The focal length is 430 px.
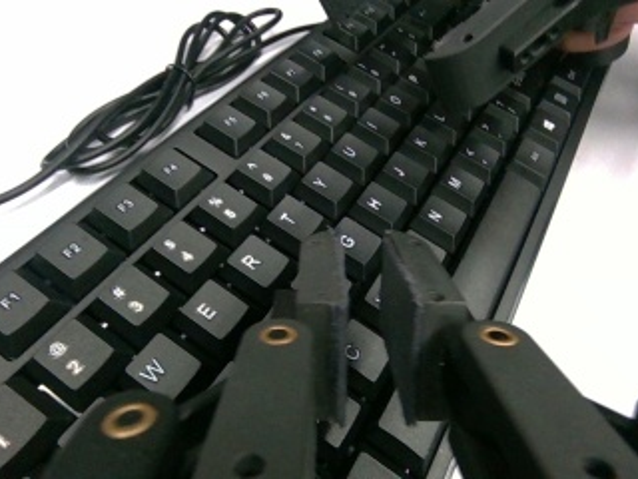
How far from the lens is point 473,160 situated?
0.165m

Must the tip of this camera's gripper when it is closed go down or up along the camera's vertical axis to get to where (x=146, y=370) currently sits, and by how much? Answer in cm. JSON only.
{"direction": "down", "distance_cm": 2.4}

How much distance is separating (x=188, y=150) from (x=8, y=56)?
0.358ft

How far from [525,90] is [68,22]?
218 mm

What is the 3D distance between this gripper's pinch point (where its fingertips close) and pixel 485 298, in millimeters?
46

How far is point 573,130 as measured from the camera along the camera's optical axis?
0.193m

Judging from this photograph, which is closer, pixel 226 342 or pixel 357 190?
pixel 226 342

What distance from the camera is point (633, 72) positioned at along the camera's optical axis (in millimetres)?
251

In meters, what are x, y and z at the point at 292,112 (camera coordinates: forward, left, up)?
(0.165, 0.010, 0.048)

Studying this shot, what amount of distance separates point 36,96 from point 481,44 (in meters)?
0.170

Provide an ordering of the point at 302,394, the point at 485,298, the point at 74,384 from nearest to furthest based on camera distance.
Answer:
the point at 302,394, the point at 74,384, the point at 485,298

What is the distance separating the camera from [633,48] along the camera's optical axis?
0.875 feet

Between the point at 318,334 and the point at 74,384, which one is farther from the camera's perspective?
the point at 74,384

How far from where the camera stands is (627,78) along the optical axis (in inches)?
9.75

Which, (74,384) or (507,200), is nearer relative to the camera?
(74,384)

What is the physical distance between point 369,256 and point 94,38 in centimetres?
17.1

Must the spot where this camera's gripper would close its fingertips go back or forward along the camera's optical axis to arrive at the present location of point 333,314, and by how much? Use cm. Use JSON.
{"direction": "back", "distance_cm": 3.8}

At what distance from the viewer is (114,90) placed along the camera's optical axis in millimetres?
185

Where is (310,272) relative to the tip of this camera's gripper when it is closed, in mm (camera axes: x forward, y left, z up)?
(-28, 12, 1)

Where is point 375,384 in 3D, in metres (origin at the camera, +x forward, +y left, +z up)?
(0.114, -0.015, -0.038)

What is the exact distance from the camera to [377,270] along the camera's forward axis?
0.449 feet

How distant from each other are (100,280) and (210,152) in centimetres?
5.5

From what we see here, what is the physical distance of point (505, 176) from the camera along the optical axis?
164mm

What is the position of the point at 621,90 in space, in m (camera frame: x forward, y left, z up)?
(0.239, -0.170, 0.084)

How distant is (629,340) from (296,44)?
17.5 cm

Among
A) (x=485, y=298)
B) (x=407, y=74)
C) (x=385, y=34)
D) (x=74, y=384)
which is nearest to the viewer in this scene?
(x=74, y=384)

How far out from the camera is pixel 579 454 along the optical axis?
0.047 m
